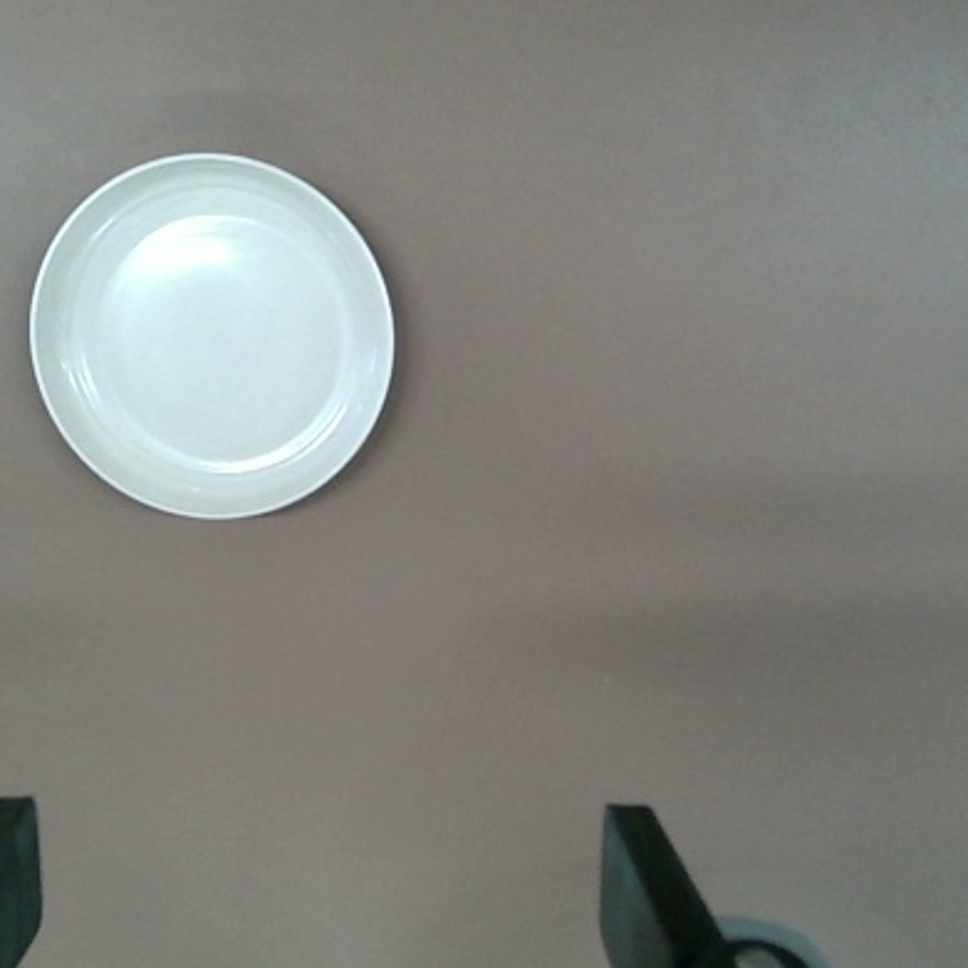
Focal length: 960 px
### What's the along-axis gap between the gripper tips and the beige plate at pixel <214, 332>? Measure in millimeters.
Roughly 393 mm ahead of the tips.

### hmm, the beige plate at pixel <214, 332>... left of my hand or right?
Easy: left.

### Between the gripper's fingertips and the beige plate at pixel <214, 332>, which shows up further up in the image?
The beige plate at pixel <214, 332> is further up in the image.

